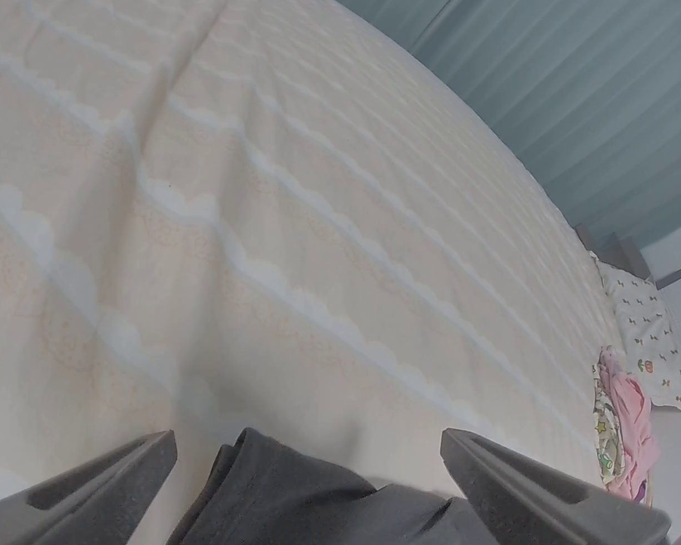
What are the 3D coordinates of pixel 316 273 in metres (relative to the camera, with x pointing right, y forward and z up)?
(-0.015, 0.178, -0.001)

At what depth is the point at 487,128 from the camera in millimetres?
939

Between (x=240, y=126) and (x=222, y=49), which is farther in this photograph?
(x=222, y=49)

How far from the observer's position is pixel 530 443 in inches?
9.26

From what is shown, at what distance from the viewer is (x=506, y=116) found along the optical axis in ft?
3.88

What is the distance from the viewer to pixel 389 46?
0.78m

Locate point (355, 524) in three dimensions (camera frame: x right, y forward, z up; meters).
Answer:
(0.011, 0.112, -0.122)

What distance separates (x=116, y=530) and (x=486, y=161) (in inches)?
30.04

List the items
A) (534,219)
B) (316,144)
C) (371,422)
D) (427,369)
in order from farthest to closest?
(534,219) → (316,144) → (427,369) → (371,422)

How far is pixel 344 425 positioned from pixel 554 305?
486mm

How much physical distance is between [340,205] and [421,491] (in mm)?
202

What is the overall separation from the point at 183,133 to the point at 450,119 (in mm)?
635

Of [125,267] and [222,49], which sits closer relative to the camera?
[125,267]

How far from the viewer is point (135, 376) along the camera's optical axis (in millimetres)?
97

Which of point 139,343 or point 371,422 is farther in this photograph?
point 371,422

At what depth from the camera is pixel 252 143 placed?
20.0 centimetres

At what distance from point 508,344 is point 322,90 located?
0.35 m

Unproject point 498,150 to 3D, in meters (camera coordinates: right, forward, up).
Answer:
(0.495, 0.823, 0.380)

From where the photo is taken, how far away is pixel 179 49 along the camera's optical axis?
21.3 cm

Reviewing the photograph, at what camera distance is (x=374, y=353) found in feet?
0.57

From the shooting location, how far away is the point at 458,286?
0.887 ft

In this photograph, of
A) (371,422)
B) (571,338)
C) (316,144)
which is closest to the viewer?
(371,422)

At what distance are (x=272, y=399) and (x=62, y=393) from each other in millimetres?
90
